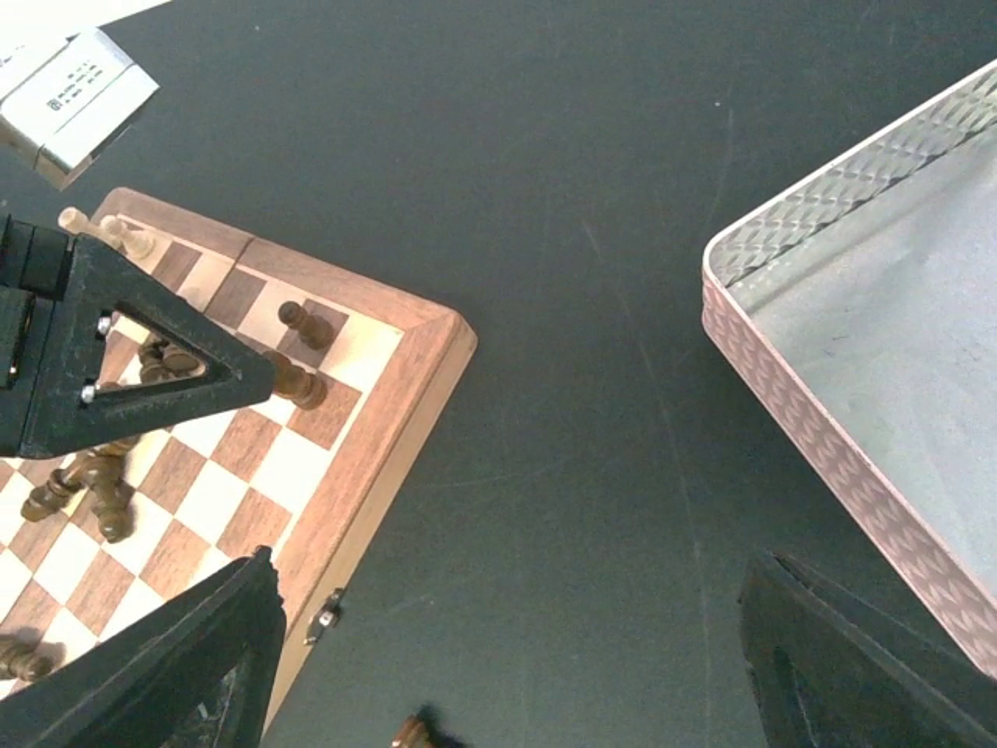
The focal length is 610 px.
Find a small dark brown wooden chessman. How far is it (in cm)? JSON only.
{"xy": [317, 334], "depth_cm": 28.7}
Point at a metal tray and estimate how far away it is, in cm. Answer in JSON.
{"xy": [849, 292], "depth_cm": 24.8}
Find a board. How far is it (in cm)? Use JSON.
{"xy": [282, 476], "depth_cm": 27.4}
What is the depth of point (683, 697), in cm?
21.6
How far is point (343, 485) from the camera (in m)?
0.263
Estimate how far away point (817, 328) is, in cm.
24.7
